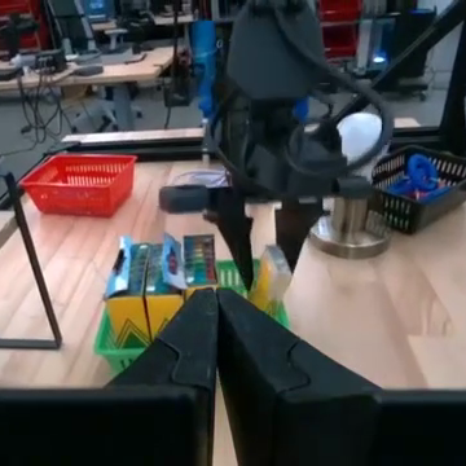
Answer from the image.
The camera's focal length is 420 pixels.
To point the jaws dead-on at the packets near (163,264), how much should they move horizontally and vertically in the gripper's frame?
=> 2.2 centimeters left, then 7.5 centimeters down
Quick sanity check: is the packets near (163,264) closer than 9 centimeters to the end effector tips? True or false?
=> false
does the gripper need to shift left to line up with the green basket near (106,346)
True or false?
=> true
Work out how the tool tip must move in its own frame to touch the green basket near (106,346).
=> 6.8 centimeters left, then 14.1 centimeters down, then 18.8 centimeters forward
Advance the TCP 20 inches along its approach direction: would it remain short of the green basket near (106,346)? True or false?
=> false
